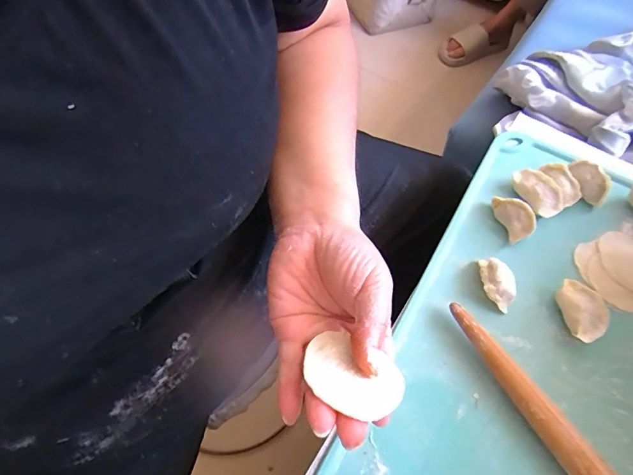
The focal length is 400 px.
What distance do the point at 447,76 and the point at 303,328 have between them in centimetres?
142.9

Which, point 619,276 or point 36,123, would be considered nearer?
point 36,123

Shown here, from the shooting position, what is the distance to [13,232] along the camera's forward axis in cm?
16.0

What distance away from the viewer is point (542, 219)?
401 mm

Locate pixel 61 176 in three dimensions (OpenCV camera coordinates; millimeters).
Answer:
(-104, -25, 164)

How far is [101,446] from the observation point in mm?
278

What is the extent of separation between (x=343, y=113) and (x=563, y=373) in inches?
11.06

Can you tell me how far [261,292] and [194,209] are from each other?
0.137 metres

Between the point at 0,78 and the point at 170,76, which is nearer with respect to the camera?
the point at 0,78

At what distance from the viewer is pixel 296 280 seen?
0.249m

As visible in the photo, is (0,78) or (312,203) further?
(312,203)

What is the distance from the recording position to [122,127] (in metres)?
0.171

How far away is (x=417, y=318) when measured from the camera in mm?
356

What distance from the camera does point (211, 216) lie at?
214 millimetres

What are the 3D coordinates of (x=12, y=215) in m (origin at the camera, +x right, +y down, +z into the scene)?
(-0.120, -0.009, 0.159)

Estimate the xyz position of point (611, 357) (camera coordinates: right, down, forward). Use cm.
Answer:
(25.1, 10.2, 34.3)

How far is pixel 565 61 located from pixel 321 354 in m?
0.706

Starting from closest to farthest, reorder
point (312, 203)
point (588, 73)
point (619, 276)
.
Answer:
point (312, 203)
point (619, 276)
point (588, 73)

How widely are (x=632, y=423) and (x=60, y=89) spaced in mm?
436

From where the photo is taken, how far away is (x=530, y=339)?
35.2cm

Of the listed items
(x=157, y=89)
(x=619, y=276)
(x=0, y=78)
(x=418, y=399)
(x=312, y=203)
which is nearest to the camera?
(x=0, y=78)

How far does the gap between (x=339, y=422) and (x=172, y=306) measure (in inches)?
5.82

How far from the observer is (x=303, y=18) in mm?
279
